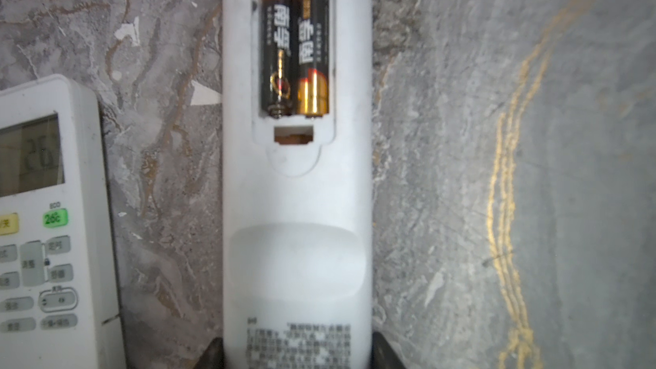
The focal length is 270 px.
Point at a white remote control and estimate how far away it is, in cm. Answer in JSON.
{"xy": [55, 338], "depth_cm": 10.5}
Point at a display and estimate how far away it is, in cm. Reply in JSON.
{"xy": [26, 153], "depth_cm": 11.1}
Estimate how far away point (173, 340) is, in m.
0.113
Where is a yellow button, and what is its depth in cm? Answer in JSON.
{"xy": [5, 226], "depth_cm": 10.9}
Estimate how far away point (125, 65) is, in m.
0.121
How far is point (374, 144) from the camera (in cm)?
9.9
